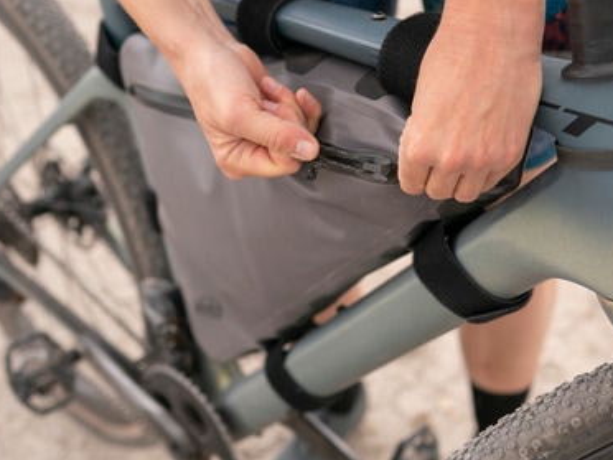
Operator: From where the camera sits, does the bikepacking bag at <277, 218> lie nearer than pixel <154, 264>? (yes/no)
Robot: yes
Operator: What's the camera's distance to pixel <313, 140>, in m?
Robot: approximately 0.862 meters
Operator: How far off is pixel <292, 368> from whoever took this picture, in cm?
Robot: approximately 106.2 centimeters
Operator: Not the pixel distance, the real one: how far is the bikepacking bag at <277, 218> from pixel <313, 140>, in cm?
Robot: approximately 11.6 centimeters
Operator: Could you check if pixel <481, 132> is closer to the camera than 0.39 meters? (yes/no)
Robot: no
